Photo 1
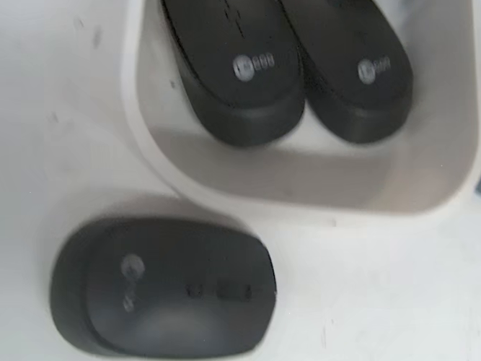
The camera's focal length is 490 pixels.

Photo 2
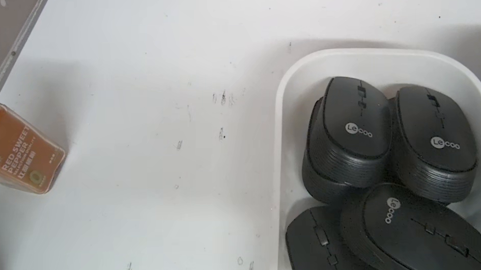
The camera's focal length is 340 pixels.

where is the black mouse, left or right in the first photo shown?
left
